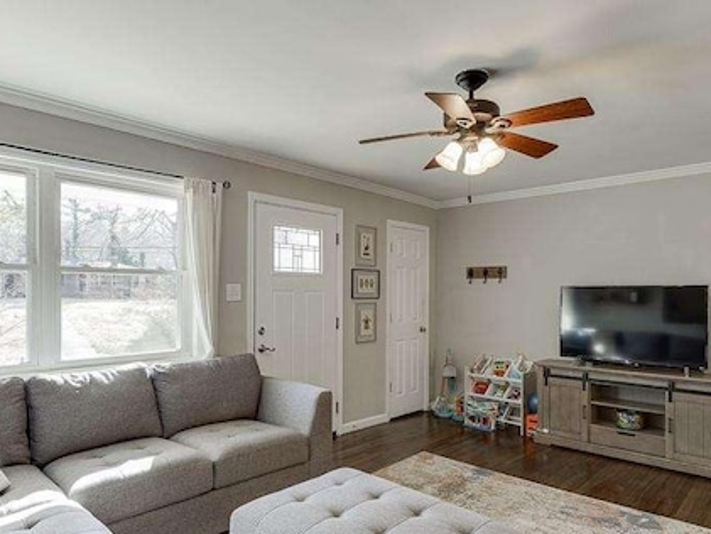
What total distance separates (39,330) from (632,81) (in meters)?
3.52

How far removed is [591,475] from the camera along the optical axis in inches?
139

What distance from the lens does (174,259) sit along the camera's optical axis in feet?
11.6

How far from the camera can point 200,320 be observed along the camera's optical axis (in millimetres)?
3481

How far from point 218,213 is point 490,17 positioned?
232 centimetres

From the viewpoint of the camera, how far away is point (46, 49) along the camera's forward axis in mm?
2292

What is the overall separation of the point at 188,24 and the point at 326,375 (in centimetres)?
312

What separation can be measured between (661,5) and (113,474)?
2968 mm

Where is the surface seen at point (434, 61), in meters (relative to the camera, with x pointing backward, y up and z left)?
(-2.35, 0.95, -0.37)

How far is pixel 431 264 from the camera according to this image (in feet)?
18.6

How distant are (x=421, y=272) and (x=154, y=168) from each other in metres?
3.10

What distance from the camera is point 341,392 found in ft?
15.0

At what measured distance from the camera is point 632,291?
4.04 metres

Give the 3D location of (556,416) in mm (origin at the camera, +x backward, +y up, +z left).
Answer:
(-4199, -1313, -1757)

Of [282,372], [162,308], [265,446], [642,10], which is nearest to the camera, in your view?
[642,10]

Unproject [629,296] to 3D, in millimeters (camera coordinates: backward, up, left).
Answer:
(-4061, -255, -2284)

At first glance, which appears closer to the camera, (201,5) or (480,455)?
(201,5)

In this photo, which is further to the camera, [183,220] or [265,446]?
[183,220]

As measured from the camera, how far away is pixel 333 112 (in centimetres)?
301

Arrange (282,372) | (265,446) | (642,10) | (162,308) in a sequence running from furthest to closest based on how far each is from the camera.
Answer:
(282,372) → (162,308) → (265,446) → (642,10)

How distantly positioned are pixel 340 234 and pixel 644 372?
9.21 ft

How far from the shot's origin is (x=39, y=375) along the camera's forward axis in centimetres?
261

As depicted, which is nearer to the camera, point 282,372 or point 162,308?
point 162,308
